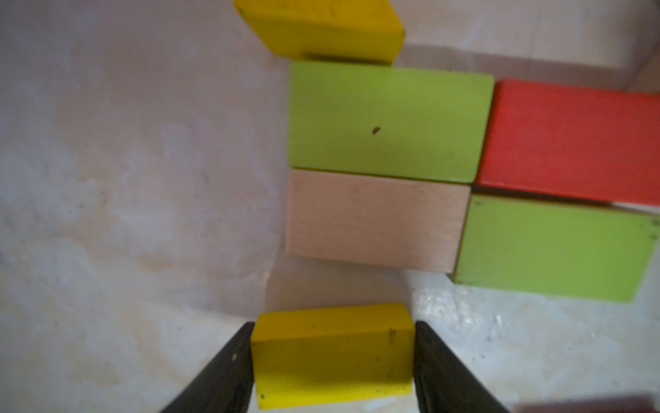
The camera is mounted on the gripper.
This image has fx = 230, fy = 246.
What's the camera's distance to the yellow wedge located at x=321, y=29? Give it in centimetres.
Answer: 5.7 cm.
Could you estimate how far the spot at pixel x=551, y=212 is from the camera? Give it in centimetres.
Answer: 7.3 cm.
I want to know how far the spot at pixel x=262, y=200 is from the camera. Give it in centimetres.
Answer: 9.4 cm.
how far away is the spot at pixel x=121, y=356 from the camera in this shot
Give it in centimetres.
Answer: 11.6 cm.
